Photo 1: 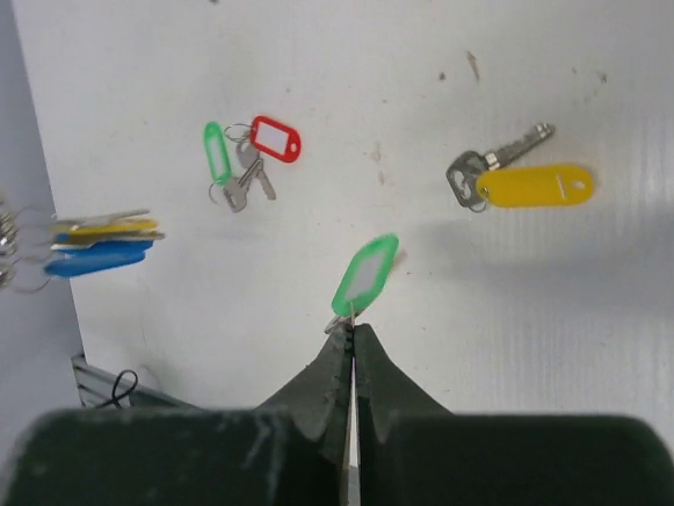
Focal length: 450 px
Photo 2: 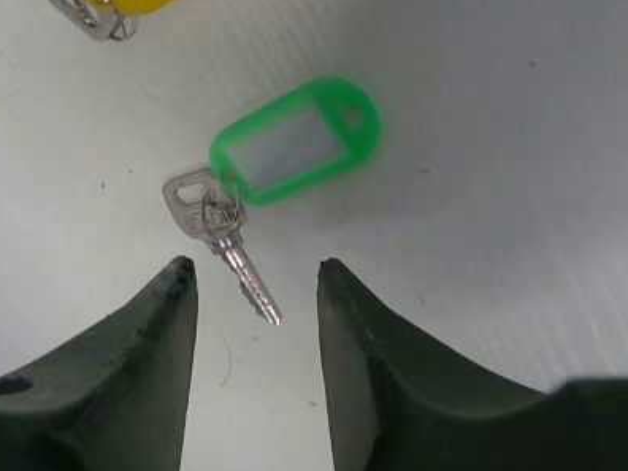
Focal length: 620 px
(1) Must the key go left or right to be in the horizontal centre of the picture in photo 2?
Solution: right
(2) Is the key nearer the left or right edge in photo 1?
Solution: right
